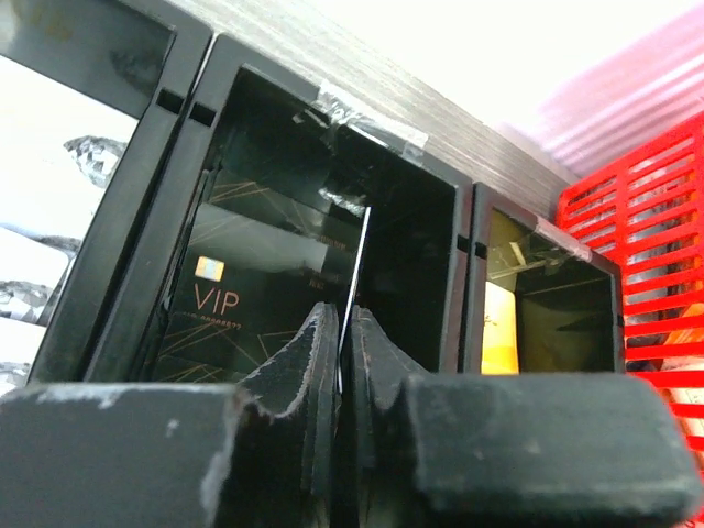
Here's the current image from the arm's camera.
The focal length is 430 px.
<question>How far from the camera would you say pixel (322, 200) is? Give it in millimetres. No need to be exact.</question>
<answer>215 millimeters</answer>
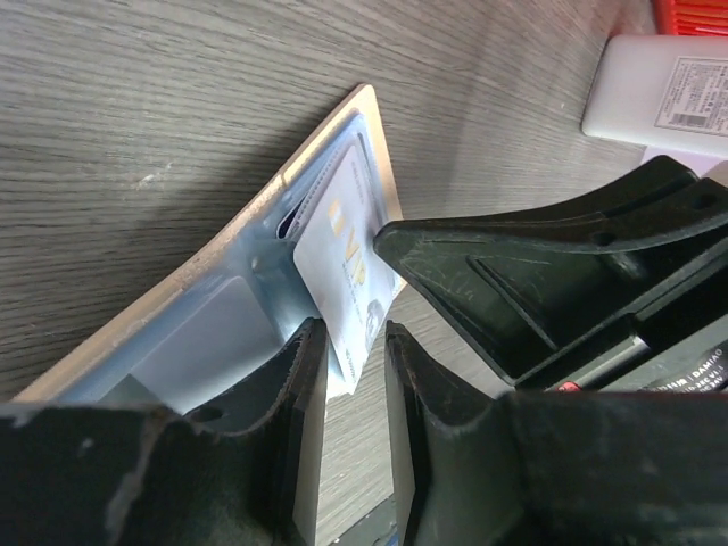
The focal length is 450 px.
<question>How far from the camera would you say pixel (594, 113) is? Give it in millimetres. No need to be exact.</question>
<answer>346 millimeters</answer>
